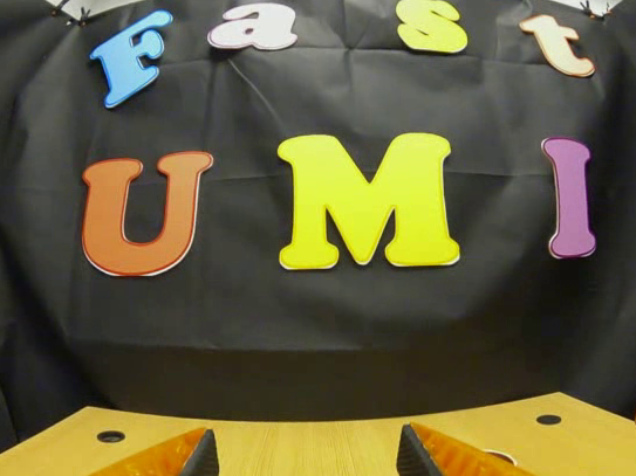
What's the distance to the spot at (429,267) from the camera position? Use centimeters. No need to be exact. It's 68 centimeters away.
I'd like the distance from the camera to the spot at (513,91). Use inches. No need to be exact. It's 29 inches away.
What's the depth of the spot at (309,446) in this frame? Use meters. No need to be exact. Depth: 0.51 meters.
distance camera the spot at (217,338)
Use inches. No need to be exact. Roughly 25 inches.
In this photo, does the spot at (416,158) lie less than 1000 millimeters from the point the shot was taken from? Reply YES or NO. YES.
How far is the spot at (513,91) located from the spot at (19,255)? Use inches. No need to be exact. They're about 45 inches apart.
